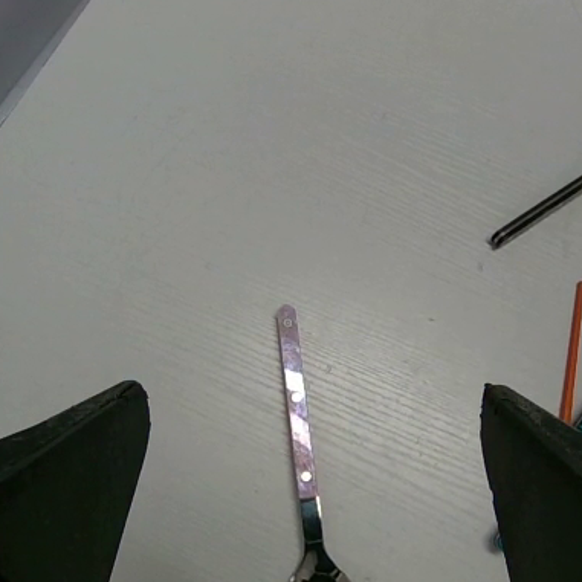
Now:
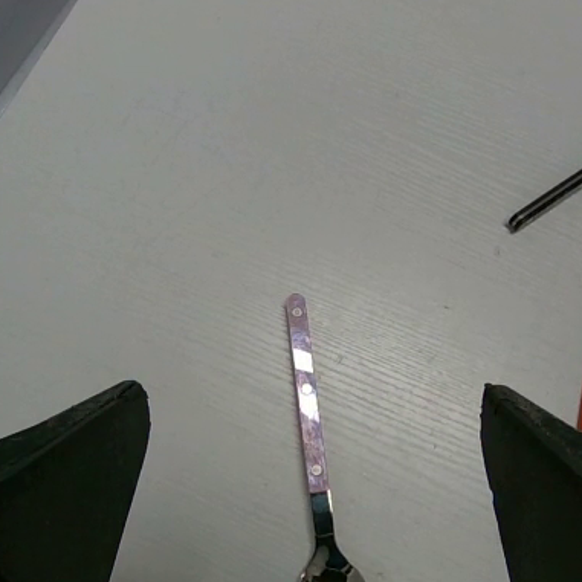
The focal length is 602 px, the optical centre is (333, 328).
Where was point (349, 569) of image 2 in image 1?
[337, 573]
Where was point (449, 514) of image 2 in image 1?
[435, 519]
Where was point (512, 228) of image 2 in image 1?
[494, 245]
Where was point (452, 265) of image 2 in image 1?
[437, 279]
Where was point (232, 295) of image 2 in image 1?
[225, 306]
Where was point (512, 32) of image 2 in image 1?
[494, 59]
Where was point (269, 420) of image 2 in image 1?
[260, 428]
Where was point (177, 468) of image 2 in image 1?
[169, 474]
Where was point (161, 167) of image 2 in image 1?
[156, 181]
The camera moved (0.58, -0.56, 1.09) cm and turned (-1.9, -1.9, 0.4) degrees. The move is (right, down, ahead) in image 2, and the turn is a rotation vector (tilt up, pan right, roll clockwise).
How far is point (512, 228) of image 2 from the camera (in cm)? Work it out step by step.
In image 1: (494, 245)
Lens distortion: small
With the camera's turn undone = (494, 245) rotated by (1.9, 1.9, -0.4) degrees = (516, 222)
Disparity in y = 222 − 228 = -6 px, too small to triangulate
Estimated depth ≈ 38.7 cm
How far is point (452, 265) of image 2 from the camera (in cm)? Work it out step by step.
In image 1: (437, 279)
Lens distortion: small
With the camera's turn undone = (437, 279) rotated by (1.9, 1.9, -0.4) degrees = (458, 258)
Disparity in y = 258 − 265 = -7 px, too small to triangulate
Estimated depth ≈ 37.8 cm
